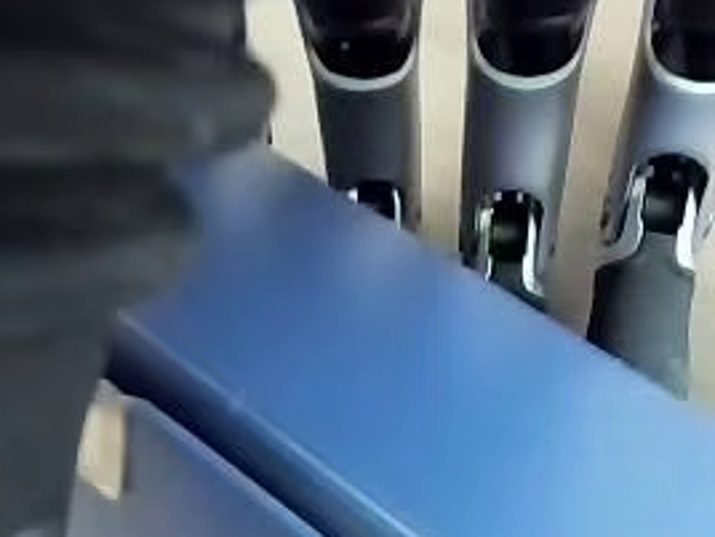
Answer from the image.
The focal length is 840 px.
Operator: the depth at the point at (358, 86) (inches)?
Robot: 5.4 inches
Operator: The point at (708, 38) is how far from the point at (644, 351) (inches)?
Robot: 1.7 inches
Operator: Compare the depth of the point at (68, 276) and the point at (708, 38). Which is farther?
Robot: The point at (708, 38)
Operator: Given the point at (302, 268) and the point at (673, 263), return the one farther from the camera.
Robot: The point at (673, 263)
Operator: is the point at (644, 351) closer than 9 inches to the camera
Robot: Yep
Operator: how far apart the point at (673, 263) and the point at (302, 268)
(in inches)
Robot: 2.4 inches
Operator: How far into the scene is the point at (417, 511), counting from the camera (inches)?
Robot: 3.2 inches
